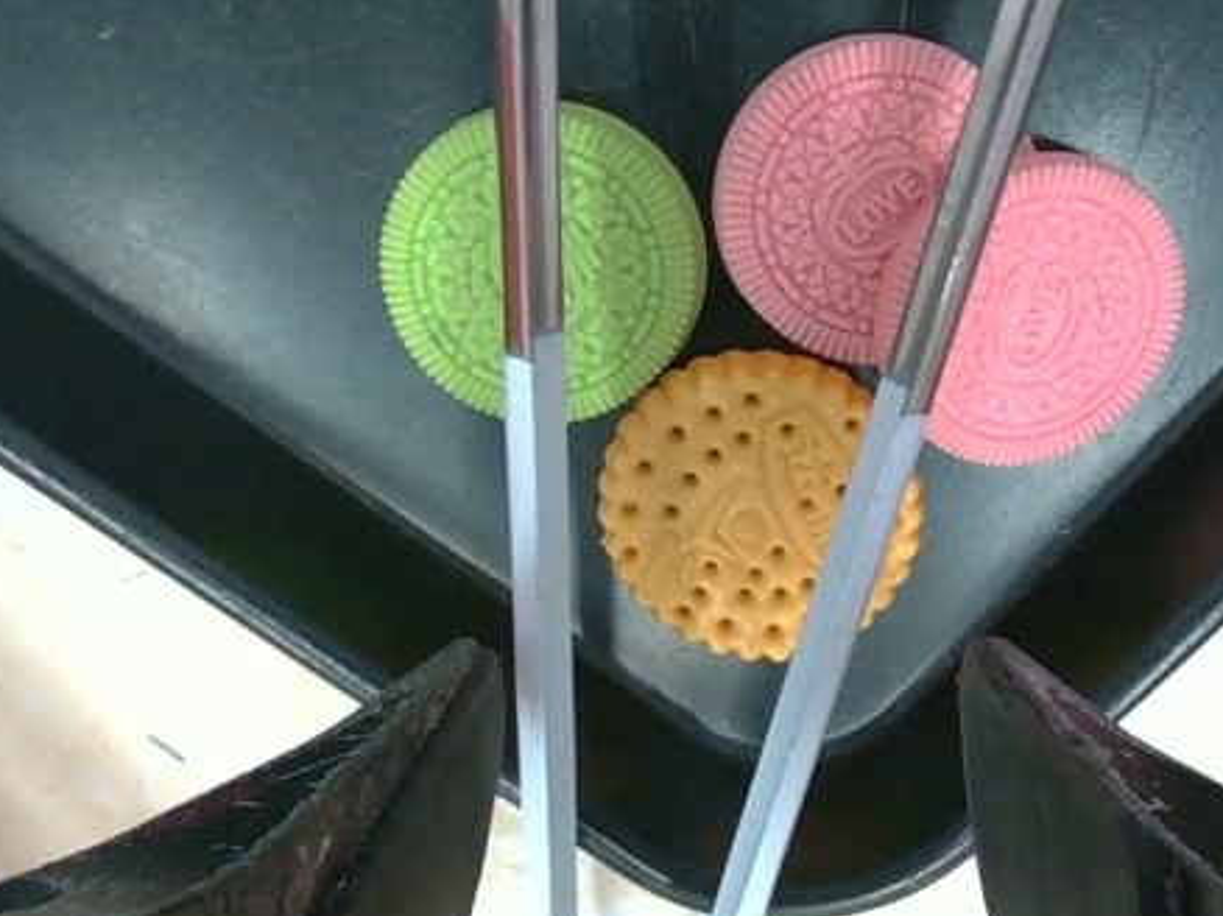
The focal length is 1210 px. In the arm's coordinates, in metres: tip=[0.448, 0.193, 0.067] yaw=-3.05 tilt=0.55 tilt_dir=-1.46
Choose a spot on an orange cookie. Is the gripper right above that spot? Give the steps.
Orange cookie: at (732, 448)
Going straight down, the gripper lands at: (737, 563)
Error right in the image: about -0.001 m
Error up in the image: about 0.018 m
Image right, in the arm's axes = (cos(yaw), sin(yaw)) = (cos(-3.05), sin(-3.05)) = (-0.996, -0.091)
Image up, in the arm's axes = (-sin(yaw), cos(yaw)) = (0.091, -0.996)
Move = error right * image right + error up * image up = -0.001 * (-0.996, -0.091) + 0.018 * (0.091, -0.996) = (0.003, -0.018) m
New position = tip + move = (0.448, 0.193) + (0.003, -0.018) = (0.451, 0.175) m
Length of the move = sqrt(0.003^2 + (-0.018)^2) = 0.018 m
Lined up (within 0.02 m)? 0.018 < 0.02, so yes
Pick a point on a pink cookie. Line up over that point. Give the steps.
Pink cookie: at (839, 141)
Going straight down, the gripper lands at: (737, 563)
Error right in the image: about 0.013 m
Error up in the image: about 0.061 m
Image right, in the arm's axes = (cos(yaw), sin(yaw)) = (cos(-3.05), sin(-3.05)) = (-0.996, -0.091)
Image up, in the arm's axes = (-sin(yaw), cos(yaw)) = (0.091, -0.996)
Move = error right * image right + error up * image up = 0.013 * (-0.996, -0.091) + 0.061 * (0.091, -0.996) = (-0.007, -0.062) m
New position = tip + move = (0.448, 0.193) + (-0.007, -0.062) = (0.441, 0.131) m
Length of the move = sqrt((-0.007)^2 + (-0.062)^2) = 0.062 m
Lined up already (within 0.02 m)? 0.062 >= 0.02, so no
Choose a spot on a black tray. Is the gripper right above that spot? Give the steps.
Black tray: at (26, 71)
Going straight down, the gripper lands at: (737, 563)
Error right in the image: about -0.099 m
Error up in the image: about 0.069 m
Image right, in the arm's axes = (cos(yaw), sin(yaw)) = (cos(-3.05), sin(-3.05)) = (-0.996, -0.091)
Image up, in the arm's axes = (-sin(yaw), cos(yaw)) = (0.091, -0.996)
Move = error right * image right + error up * image up = -0.099 * (-0.996, -0.091) + 0.069 * (0.091, -0.996) = (0.105, -0.060) m
New position = tip + move = (0.448, 0.193) + (0.105, -0.060) = (0.553, 0.133) m
Length of the move = sqrt(0.105^2 + (-0.060)^2) = 0.121 m
Lined up (within 0.02 m)? 0.121 >= 0.02, so no
